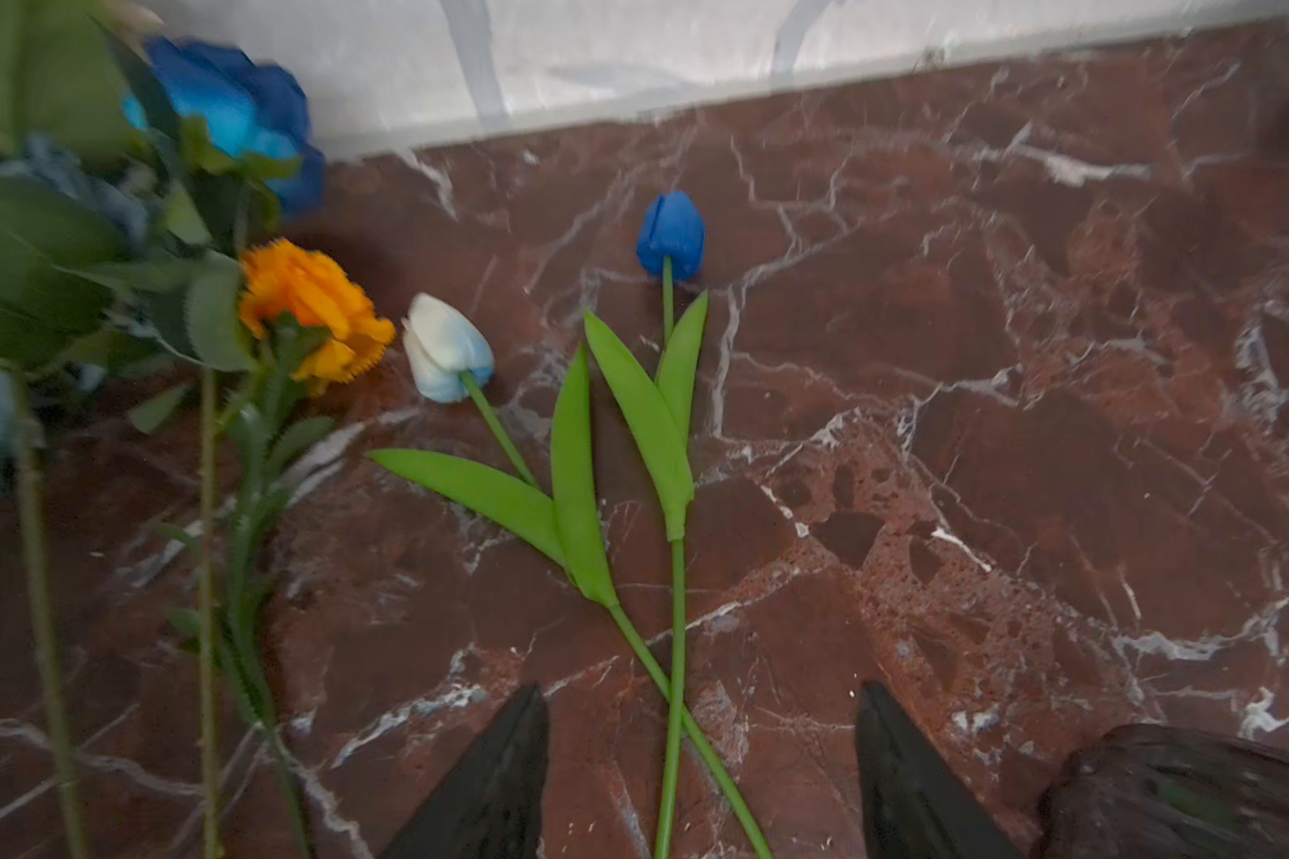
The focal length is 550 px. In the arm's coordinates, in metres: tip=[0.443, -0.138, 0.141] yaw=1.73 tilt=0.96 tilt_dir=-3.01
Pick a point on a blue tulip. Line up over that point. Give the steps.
Blue tulip: pixel (672, 237)
Where the gripper would land: (681, 718)
Error right in the picture ≈ -0.007 m
Error up in the picture ≈ 0.196 m
Picture right, in the arm's axes = (cos(yaw), sin(yaw)) = (cos(1.73), sin(1.73)) = (-0.159, 0.987)
Picture up, in the arm's axes = (-sin(yaw), cos(yaw)) = (-0.987, -0.159)
Move = error right · picture right + error up · picture up = -0.007 · (-0.159, 0.987) + 0.196 · (-0.987, -0.159) = (-0.192, -0.038) m
New position = tip + move = (0.443, -0.138) + (-0.192, -0.038) = (0.251, -0.176) m
Distance to move = √((-0.192)² + (-0.038)²) = 0.196 m
Lined up to begin with (within 0.02 m)? 0.196 ≥ 0.02, so no
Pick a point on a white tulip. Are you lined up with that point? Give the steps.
White tulip: pixel (444, 342)
Where the gripper would land: (681, 718)
Error right in the picture ≈ -0.105 m
Error up in the picture ≈ 0.135 m
Picture right, in the arm's axes = (cos(yaw), sin(yaw)) = (cos(1.73), sin(1.73)) = (-0.159, 0.987)
Picture up, in the arm's axes = (-sin(yaw), cos(yaw)) = (-0.987, -0.159)
Move = error right · picture right + error up · picture up = -0.105 · (-0.159, 0.987) + 0.135 · (-0.987, -0.159) = (-0.117, -0.125) m
New position = tip + move = (0.443, -0.138) + (-0.117, -0.125) = (0.326, -0.263) m
Distance to move = √((-0.117)² + (-0.125)²) = 0.171 m
Lined up (within 0.02 m)? 0.171 ≥ 0.02, so no
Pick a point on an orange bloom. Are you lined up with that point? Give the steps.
Orange bloom: pixel (298, 281)
Where the gripper would land: (681, 718)
Error right in the picture ≈ -0.161 m
Error up in the picture ≈ 0.151 m
Picture right, in the arm's axes = (cos(yaw), sin(yaw)) = (cos(1.73), sin(1.73)) = (-0.159, 0.987)
Picture up, in the arm's axes = (-sin(yaw), cos(yaw)) = (-0.987, -0.159)
Move = error right · picture right + error up · picture up = -0.161 · (-0.159, 0.987) + 0.151 · (-0.987, -0.159) = (-0.123, -0.183) m
New position = tip + move = (0.443, -0.138) + (-0.123, -0.183) = (0.320, -0.321) m
Distance to move = √((-0.123)² + (-0.183)²) = 0.220 m
Lined up (within 0.02 m)? 0.220 ≥ 0.02, so no
